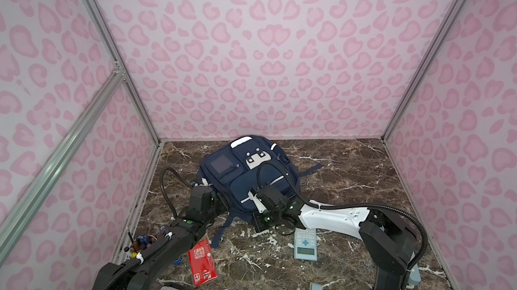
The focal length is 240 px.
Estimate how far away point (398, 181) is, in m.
1.06
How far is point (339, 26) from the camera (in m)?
0.87
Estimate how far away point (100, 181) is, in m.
0.86
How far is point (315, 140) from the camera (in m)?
1.23
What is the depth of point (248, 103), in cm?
110.7
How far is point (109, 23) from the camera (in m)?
0.84
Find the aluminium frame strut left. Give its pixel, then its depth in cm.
(55, 161), 63.9 cm
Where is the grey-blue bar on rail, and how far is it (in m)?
(316, 289), 0.756 m
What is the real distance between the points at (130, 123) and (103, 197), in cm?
35.0
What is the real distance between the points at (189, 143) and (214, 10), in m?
0.62
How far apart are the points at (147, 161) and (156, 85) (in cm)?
38.8
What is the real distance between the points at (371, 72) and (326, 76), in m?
0.18
